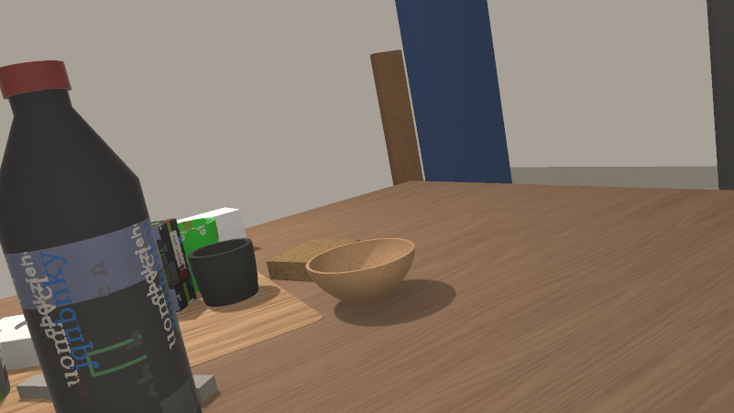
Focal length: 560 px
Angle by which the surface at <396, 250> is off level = 67 degrees
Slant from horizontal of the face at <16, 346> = 90 degrees
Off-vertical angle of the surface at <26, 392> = 0 degrees
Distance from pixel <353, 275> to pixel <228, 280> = 6.1 inches
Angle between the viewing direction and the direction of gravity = 80 degrees
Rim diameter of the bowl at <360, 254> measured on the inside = 3.4 inches
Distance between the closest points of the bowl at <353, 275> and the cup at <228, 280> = 3.2 inches
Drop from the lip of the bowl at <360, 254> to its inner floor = 1.2 inches
